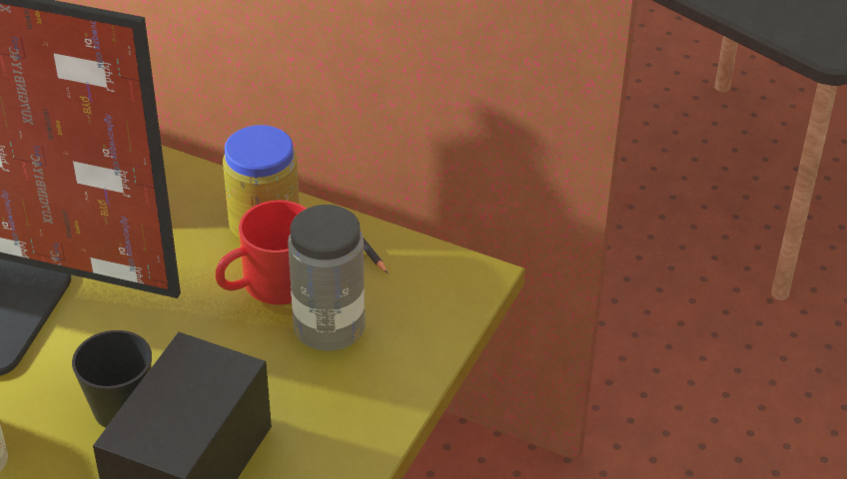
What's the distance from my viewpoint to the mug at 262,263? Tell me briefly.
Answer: The depth is 1.69 m.
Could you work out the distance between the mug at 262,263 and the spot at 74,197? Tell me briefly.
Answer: About 0.23 m, straight-line.
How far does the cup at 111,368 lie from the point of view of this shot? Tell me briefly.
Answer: It's about 1.62 m away.
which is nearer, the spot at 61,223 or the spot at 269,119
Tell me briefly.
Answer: Should be the spot at 61,223.
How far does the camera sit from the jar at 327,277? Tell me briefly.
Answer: Somewhere near 1.60 m.
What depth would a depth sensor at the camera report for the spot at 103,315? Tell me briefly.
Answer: Somewhere near 1.72 m.
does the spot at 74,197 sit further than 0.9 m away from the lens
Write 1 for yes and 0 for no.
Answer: 1
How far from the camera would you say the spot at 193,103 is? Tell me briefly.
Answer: About 2.24 m.
